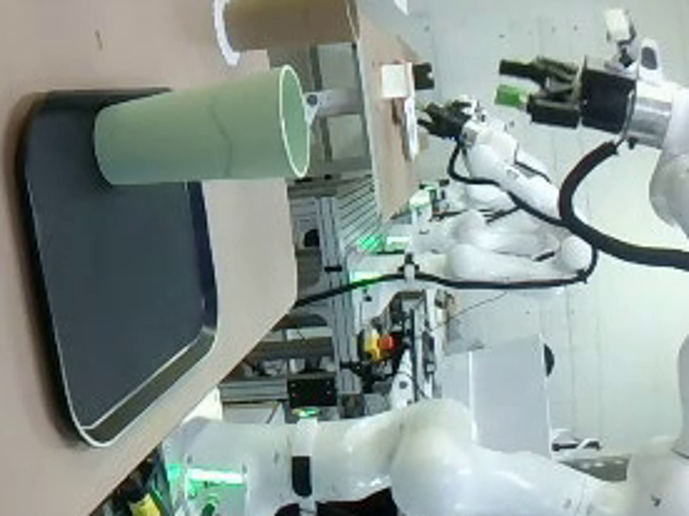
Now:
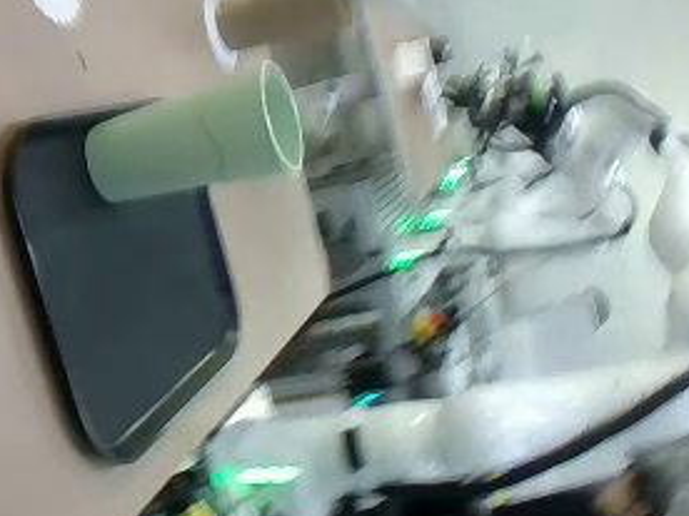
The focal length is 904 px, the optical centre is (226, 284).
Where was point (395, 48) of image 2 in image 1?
[379, 69]
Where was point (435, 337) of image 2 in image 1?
[381, 360]
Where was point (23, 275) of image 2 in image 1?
[23, 248]
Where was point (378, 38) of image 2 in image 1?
[365, 57]
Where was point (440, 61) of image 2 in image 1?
[420, 87]
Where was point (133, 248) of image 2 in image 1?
[126, 233]
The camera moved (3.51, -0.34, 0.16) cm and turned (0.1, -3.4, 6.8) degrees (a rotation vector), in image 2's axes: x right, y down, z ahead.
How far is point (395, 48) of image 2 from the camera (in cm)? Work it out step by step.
Same point in image 1: (379, 69)
Lens distortion: too large to triangulate
Depth ~ 256.1 cm
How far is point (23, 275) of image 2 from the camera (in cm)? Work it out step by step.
Same point in image 1: (23, 248)
Lens distortion: small
With the camera's turn undone = (23, 248) rotated by (-0.1, 3.4, -6.8) degrees = (76, 271)
Disparity in x = 76 - 23 = 53 px
Pixels from centre = 76 - 226 = -150 px
Depth = (focal length * move right - pixels from centre * move ahead) / disparity = (904 * 3.51 - (-150) * 0.16) / 53 = (3173.04 - (-24)) / 53 = 3197.04 / 53 = 60.3 cm
